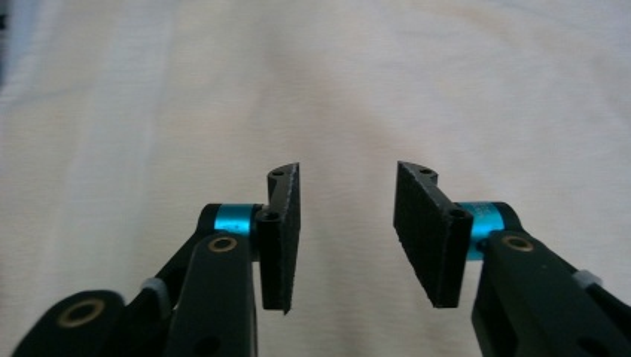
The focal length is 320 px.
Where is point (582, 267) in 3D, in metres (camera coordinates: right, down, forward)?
(0.146, 0.049, 0.176)

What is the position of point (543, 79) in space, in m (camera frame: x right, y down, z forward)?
(0.174, -0.075, 0.244)

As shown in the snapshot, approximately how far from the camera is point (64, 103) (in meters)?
0.202

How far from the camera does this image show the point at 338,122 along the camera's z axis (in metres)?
0.209

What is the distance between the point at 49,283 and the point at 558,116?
0.321 m

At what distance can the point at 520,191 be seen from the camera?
0.195 metres

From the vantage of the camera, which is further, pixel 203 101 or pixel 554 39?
pixel 554 39

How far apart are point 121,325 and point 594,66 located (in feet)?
1.133

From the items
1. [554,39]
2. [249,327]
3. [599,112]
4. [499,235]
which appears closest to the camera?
[249,327]

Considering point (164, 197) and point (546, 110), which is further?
point (546, 110)

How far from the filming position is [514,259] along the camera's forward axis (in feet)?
0.207

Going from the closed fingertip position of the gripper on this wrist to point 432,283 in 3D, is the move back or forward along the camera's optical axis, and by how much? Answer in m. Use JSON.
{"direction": "back", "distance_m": 0.031}

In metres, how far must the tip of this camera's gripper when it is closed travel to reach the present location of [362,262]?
0.068

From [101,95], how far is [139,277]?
12.5 cm

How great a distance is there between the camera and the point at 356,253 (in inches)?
6.66

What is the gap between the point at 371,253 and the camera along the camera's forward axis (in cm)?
17.0

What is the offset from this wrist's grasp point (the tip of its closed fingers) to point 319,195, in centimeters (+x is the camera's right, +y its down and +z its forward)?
(-0.6, 0.3, 7.1)

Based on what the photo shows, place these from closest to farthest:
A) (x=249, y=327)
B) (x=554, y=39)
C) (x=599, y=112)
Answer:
(x=249, y=327) → (x=599, y=112) → (x=554, y=39)

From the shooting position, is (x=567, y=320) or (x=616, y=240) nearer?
(x=567, y=320)

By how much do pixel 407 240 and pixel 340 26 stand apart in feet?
0.690

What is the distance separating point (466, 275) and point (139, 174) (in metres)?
0.186

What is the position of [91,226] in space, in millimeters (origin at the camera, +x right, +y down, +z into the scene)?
(-115, 25, 166)

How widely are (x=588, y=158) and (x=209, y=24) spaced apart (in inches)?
11.20

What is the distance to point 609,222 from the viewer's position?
19.0 centimetres

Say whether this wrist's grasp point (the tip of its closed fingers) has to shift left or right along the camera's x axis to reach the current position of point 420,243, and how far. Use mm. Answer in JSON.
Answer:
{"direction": "right", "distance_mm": 20}

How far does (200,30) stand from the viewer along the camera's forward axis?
0.244m

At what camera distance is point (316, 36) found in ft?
0.816
